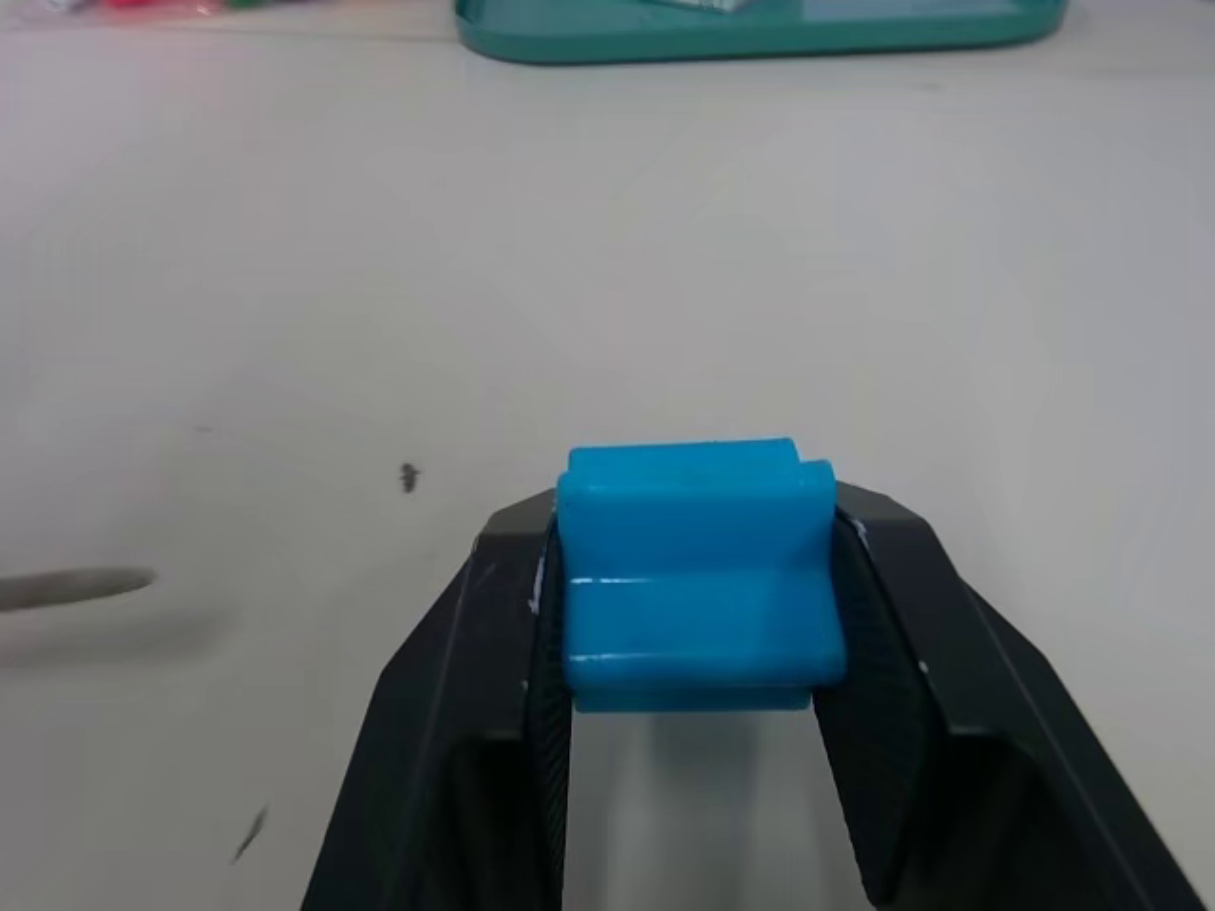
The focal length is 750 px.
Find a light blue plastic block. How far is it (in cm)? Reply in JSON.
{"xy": [693, 541], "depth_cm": 7.8}
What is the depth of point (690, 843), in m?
0.10
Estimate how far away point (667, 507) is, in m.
0.08
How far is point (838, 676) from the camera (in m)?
0.07
